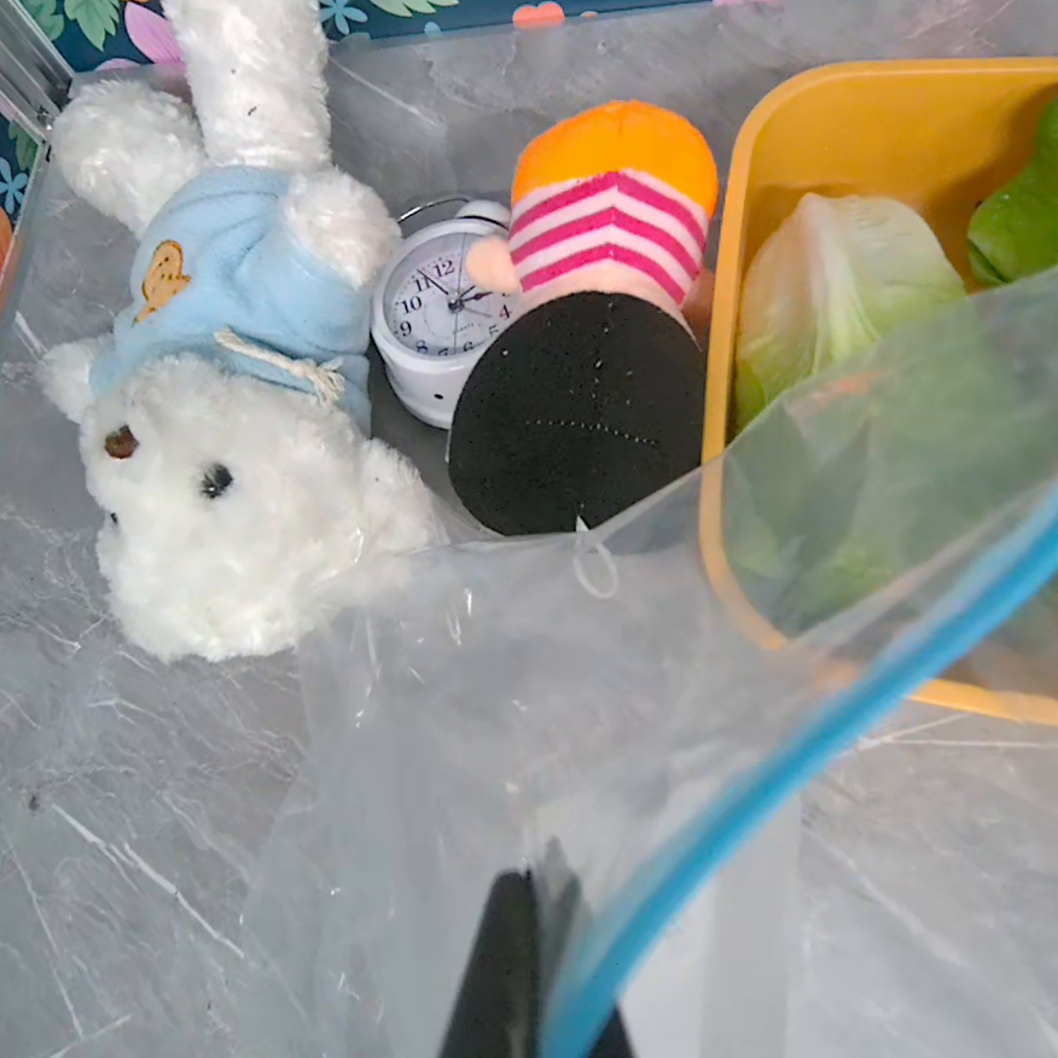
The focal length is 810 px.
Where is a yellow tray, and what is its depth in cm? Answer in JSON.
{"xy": [914, 123], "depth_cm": 36.4}
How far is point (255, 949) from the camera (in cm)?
32.6
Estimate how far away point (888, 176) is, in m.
0.388
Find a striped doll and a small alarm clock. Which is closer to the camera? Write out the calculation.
Striped doll: pixel (576, 420), depth ≈ 29.2 cm
Small alarm clock: pixel (439, 319), depth ≈ 37.5 cm
Comparison: 29.2 < 37.5
Closer: striped doll
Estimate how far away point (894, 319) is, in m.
0.282
